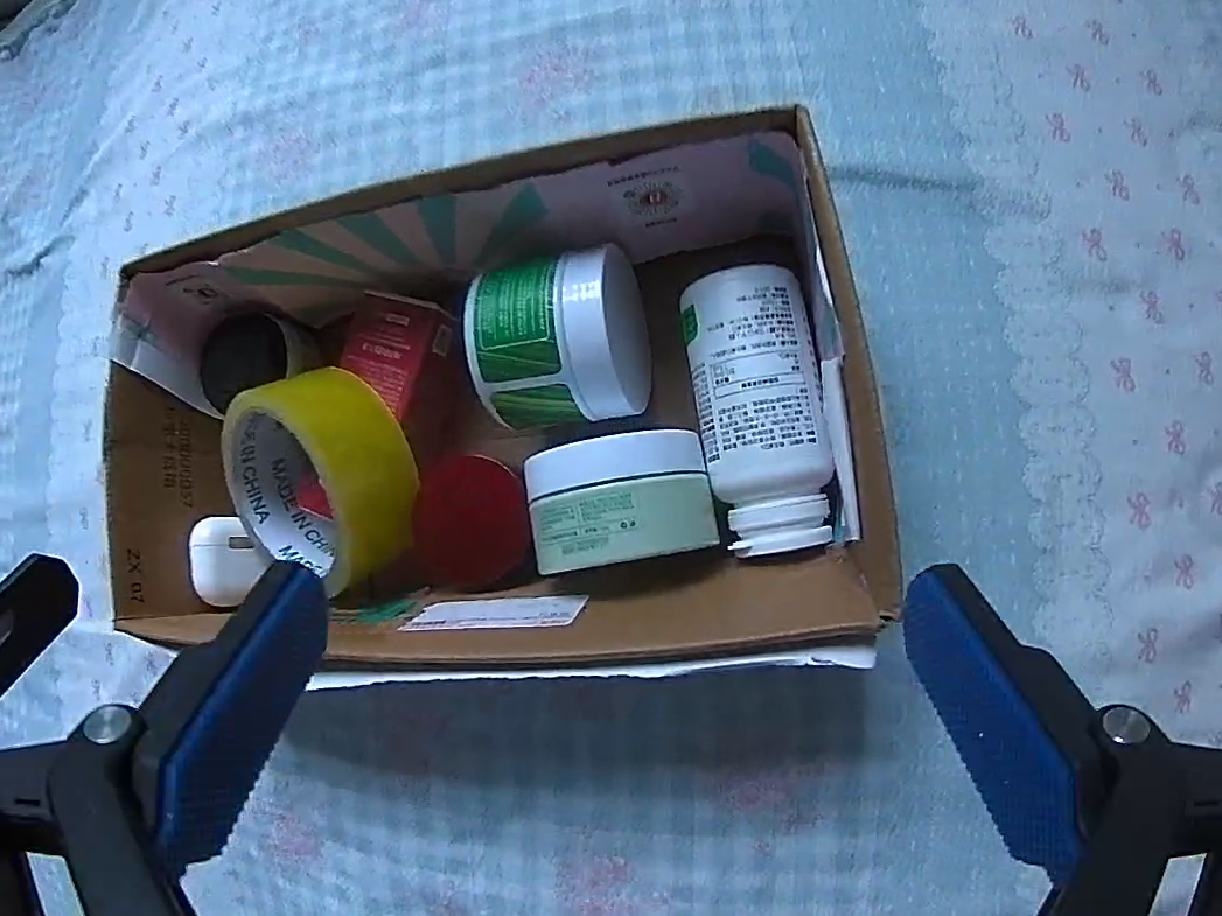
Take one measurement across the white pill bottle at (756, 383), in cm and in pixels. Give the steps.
True size ~ 10.8 cm
Edge pixels: (738, 266), (784, 554)
Size in the image = sqrt((784 - 738)**2 + (554 - 266)**2) = 292 px
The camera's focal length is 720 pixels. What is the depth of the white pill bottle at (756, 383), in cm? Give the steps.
Depth = focal length * true size / size in the image = 720 * 10.8 / 292 = 26.6 cm
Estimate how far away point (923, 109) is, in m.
0.303
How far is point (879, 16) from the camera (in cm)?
31.8
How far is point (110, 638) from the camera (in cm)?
36.2
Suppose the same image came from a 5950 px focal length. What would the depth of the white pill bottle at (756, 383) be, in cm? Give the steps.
Depth = focal length * true size / size in the image = 5950 * 10.8 / 292 = 220.1 cm
